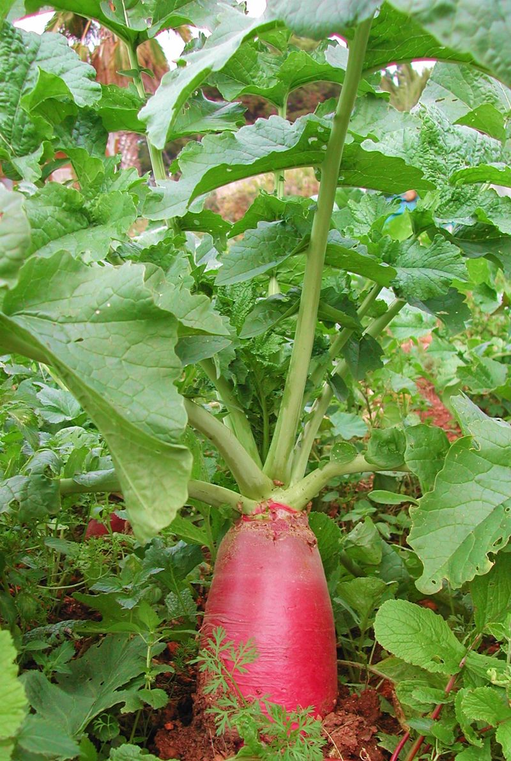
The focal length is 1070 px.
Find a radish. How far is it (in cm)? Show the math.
Pixel: (276, 609)
Opposite edges: (255, 514), (299, 706)
Size in pixels = √((299 - 255)² + (706 - 514)²) = 197 px
Real size ≈ 14.9 cm
Distance = focal length · real size / size in pixels = 1070 · 14.9 / 197 = 80.9 cm
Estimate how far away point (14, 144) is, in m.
0.848
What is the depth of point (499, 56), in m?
0.571
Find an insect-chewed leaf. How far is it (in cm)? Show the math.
Pixel: (418, 637)
Opposite edges: (378, 611), (459, 662)
Size in pixels = √((459 - 378)² + (662 - 611)²) = 96 px
Real size ≈ 6.8 cm
Distance = focal length · real size / size in pixels = 1070 · 6.8 / 96 = 75.8 cm
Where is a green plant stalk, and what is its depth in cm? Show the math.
Pixel: (317, 266)
Opposite edges: (275, 475), (363, 23)
Size in pixels = √((363 - 275)² + (475 - 23)²) = 460 px
Real size ≈ 34.8 cm
Distance = focal length · real size / size in pixels = 1070 · 34.8 / 460 = 80.9 cm
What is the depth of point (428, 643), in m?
0.752
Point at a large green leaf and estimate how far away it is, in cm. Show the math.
Pixel: (276, 155)
Opposite edges: (160, 183), (411, 153)
Size in pixels = √((411 - 160)² + (183 - 153)²) = 253 px
Real size ≈ 18.3 cm
Distance = focal length · real size / size in pixels = 1070 · 18.3 / 253 = 77.4 cm
